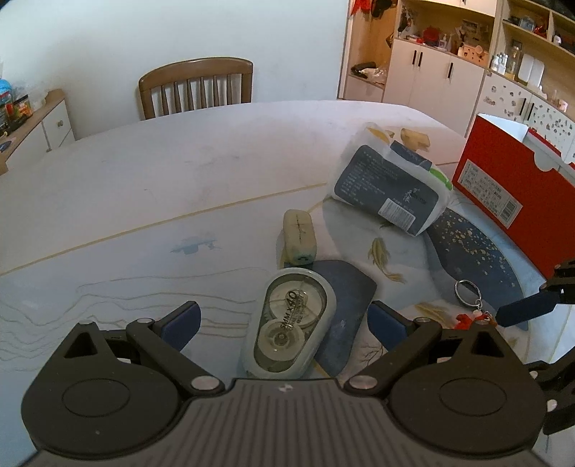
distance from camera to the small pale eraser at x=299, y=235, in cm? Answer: The distance between the lens and the small pale eraser at x=299, y=235 is 20.4 centimeters.
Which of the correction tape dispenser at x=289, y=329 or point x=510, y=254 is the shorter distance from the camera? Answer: In the comparison between the correction tape dispenser at x=289, y=329 and point x=510, y=254, the closer to the camera is the correction tape dispenser at x=289, y=329.
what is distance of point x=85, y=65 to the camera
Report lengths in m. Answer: Point x=85, y=65 appears at a camera distance of 0.631 meters.
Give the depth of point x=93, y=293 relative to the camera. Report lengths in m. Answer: Measured from the camera, point x=93, y=293 is 0.168 meters away.
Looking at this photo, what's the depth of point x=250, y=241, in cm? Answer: The distance from the camera to point x=250, y=241 is 21.7 centimeters.
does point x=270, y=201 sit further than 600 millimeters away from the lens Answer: no
